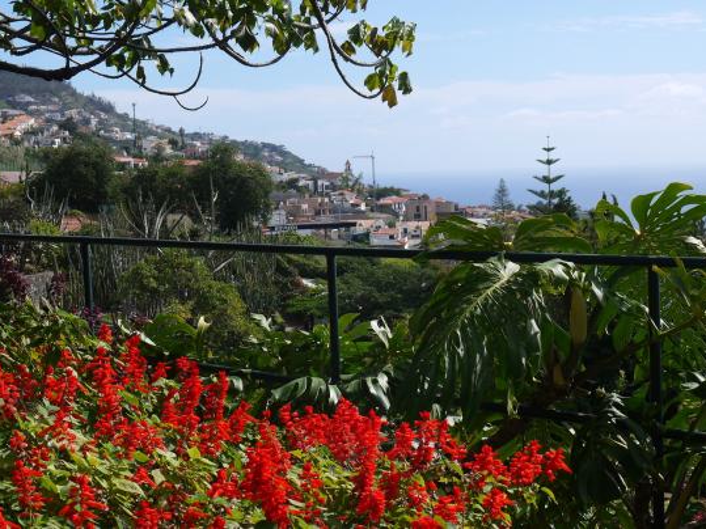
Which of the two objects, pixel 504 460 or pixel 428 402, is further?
pixel 504 460

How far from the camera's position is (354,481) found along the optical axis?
5.64 feet

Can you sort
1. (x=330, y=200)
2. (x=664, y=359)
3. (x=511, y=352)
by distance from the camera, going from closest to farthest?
(x=511, y=352) → (x=664, y=359) → (x=330, y=200)

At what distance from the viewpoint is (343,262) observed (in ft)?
89.9

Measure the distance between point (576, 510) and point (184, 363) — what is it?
107 cm

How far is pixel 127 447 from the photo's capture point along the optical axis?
77.1 inches

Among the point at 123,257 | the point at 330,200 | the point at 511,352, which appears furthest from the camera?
the point at 330,200

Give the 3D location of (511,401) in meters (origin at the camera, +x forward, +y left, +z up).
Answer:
(2.48, -0.41, -0.36)

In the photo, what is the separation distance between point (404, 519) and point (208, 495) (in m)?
0.37

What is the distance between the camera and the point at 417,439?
2.04 metres

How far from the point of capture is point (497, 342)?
7.62ft

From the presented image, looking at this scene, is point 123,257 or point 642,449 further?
point 123,257

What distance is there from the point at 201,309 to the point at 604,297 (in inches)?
552

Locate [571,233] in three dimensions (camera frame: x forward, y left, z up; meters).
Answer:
(2.78, -0.63, 0.09)

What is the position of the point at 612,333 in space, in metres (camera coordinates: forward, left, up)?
(2.71, -0.73, -0.19)

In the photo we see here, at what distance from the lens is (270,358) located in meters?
3.29

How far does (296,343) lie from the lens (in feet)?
10.7

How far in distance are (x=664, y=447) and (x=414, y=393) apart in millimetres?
668

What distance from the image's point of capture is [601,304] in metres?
2.44

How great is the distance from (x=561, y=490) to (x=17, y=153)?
206 feet

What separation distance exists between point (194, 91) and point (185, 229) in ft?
72.1

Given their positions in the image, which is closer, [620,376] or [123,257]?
[620,376]

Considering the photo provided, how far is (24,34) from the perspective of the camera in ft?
12.6
